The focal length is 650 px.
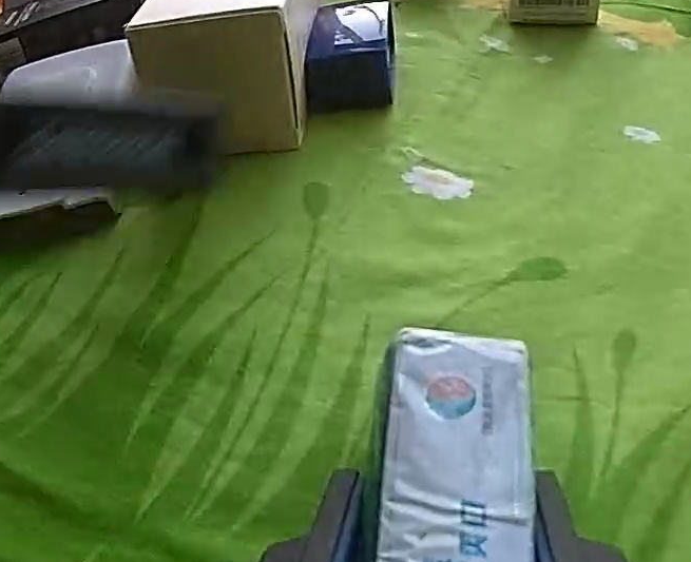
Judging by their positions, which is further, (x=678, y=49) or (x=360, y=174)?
(x=678, y=49)

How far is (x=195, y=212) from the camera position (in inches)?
7.76

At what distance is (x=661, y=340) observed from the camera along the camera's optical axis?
14.6 centimetres

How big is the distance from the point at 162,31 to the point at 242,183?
5.6 centimetres

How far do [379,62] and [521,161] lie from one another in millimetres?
59

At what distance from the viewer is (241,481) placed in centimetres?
13.6

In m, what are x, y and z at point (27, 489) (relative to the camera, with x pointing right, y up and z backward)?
(-0.079, -0.048, -0.139)

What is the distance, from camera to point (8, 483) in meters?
0.141

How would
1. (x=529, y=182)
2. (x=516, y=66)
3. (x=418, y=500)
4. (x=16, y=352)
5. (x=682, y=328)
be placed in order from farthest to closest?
(x=516, y=66) → (x=529, y=182) → (x=16, y=352) → (x=682, y=328) → (x=418, y=500)

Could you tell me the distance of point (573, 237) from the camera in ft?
0.564

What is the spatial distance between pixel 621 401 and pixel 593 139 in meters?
0.102

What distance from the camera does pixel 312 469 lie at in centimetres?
13.5

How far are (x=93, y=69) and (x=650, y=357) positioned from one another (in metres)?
0.213

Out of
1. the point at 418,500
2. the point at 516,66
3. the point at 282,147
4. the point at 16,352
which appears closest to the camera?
the point at 418,500

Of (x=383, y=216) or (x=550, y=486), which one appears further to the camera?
(x=383, y=216)

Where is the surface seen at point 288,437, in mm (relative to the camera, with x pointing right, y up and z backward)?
(-13, -34, -141)

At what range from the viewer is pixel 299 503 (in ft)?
0.428

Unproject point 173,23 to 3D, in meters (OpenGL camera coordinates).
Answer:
(-0.055, 0.080, -0.186)

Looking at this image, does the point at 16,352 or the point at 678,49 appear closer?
the point at 16,352

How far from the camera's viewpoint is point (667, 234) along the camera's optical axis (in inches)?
6.67

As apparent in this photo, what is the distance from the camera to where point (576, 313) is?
0.506 feet

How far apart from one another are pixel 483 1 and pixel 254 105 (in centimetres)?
14.3

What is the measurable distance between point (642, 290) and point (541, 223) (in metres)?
0.035
